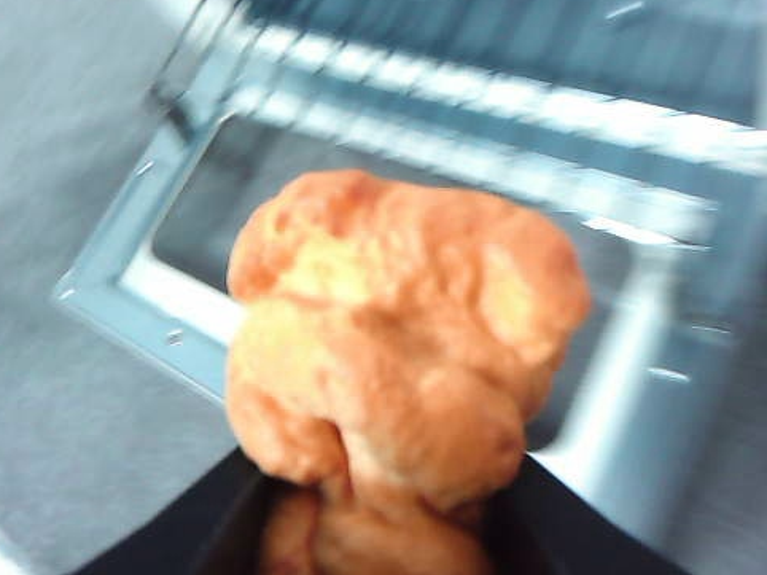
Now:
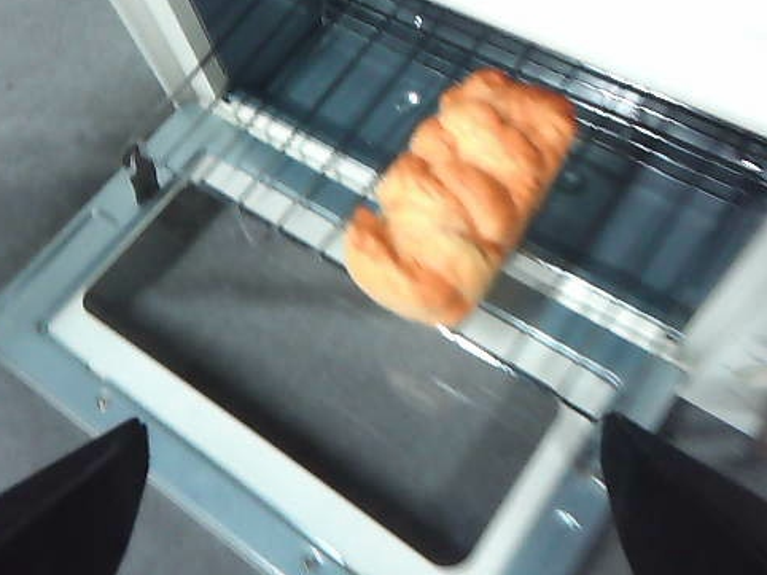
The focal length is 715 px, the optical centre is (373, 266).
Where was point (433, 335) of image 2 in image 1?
hidden
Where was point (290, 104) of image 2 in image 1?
[319, 17]
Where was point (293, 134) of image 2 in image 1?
[322, 42]
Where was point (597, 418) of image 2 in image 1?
[700, 262]
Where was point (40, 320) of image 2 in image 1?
[112, 275]
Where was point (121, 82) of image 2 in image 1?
[171, 50]
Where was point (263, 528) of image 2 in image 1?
hidden
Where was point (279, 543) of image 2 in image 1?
hidden
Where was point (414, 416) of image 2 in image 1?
hidden
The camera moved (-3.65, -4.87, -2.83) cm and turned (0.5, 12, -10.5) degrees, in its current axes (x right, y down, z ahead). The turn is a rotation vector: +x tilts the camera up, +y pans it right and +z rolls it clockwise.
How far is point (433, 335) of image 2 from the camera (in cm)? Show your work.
In image 1: hidden, so can't triangulate
Depth by eye ≈ 36.7 cm
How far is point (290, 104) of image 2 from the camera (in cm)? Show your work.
In image 1: (319, 17)
Lens distortion: small
With the camera's turn undone = (319, 17) rotated by (-0.5, -12, 10.5) degrees = (213, -4)
Parallax in y = -4 − 104 = -108 px
Pixels from centre = -4 − 266 = -270 px
Depth = (focal length × move down − pixels from centre × move ahead) ÷ parallax = (715 × (-4.87) − (-270) × (-2.83)) ÷ (-108) = (-3482.05 − 764.1) ÷ (-108) = -4246.15 ÷ (-108) = 39.3 cm
